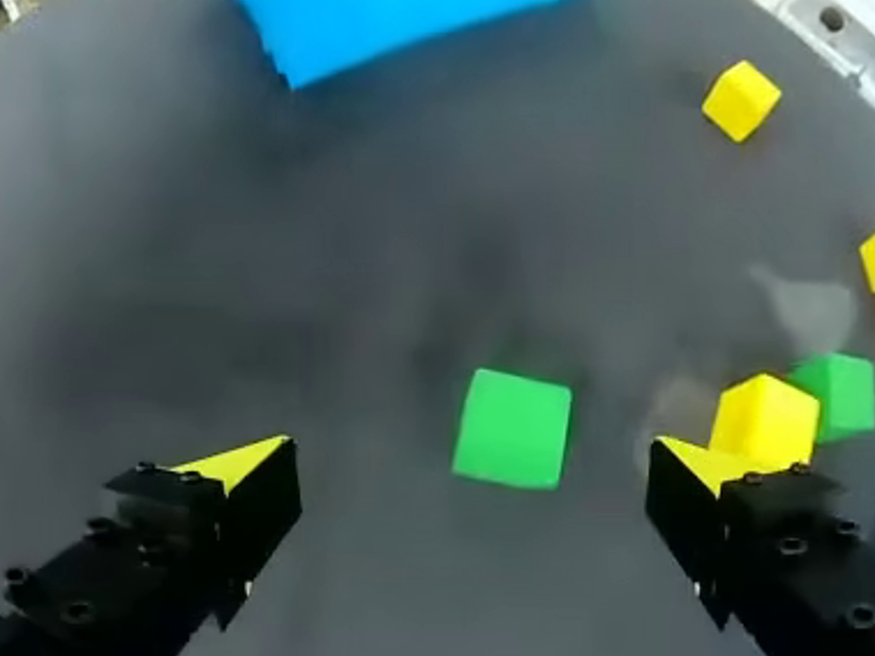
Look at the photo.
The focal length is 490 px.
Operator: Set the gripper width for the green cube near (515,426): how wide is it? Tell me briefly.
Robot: 3.0 centimeters, roughly.
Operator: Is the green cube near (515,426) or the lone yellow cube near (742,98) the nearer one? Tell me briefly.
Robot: The green cube, it seems.
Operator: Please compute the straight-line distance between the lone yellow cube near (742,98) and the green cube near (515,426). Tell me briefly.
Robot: approx 20.2 centimeters
